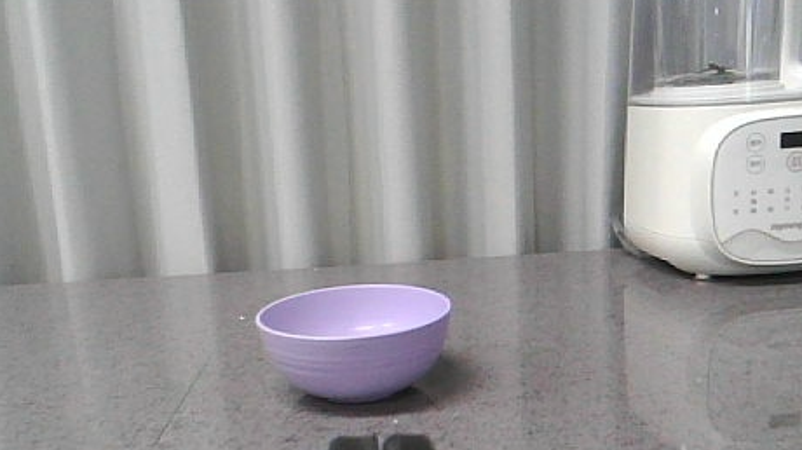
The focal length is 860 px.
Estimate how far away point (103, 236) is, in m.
1.02
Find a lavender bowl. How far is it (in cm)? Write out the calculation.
Pixel: (354, 344)
Endpoints: (264, 343), (443, 343)
Size in pixels = 443 − 264 = 179 px
True size ≈ 11.6 cm
Depth = focal length × true size ÷ size in pixels = 860 × 11.6 ÷ 179 = 55.7 cm
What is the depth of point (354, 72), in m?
0.98
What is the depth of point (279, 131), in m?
0.98
